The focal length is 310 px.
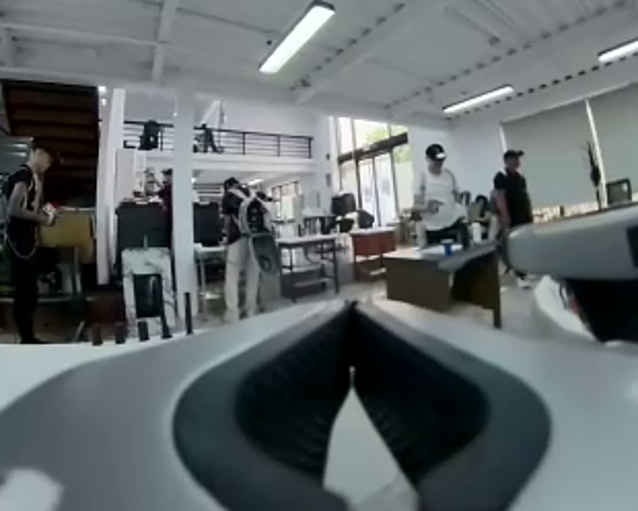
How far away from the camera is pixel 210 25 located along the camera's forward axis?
2.18m

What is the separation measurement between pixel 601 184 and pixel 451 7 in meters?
3.81

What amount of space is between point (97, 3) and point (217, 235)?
263.5 centimetres

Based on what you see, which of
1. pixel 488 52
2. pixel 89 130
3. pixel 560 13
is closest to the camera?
pixel 560 13

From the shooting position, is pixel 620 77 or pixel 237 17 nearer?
pixel 237 17

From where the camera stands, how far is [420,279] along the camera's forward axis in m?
1.90

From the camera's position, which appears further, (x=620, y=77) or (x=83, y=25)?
(x=620, y=77)

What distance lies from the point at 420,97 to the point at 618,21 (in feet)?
9.24

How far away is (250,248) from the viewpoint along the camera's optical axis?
3.02 metres

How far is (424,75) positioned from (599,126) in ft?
9.94

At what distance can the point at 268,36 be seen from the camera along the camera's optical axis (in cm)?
242.6

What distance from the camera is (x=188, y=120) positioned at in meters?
3.15

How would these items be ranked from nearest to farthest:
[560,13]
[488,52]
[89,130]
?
1. [560,13]
2. [488,52]
3. [89,130]

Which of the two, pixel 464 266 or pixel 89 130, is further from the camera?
pixel 89 130

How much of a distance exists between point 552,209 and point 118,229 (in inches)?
239.83

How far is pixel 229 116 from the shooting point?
4942mm

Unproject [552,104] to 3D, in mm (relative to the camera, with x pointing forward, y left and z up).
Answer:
(3648, -3671, 2095)

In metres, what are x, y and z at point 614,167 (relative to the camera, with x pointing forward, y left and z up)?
(3.483, -4.517, 0.964)

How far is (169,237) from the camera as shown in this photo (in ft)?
11.17

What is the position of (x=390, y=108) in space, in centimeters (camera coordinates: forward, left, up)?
(431.0, -110.4, 222.6)

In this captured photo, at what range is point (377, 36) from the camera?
2298mm

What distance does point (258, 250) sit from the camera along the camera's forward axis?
9.872 ft

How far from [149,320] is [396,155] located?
4.03 m
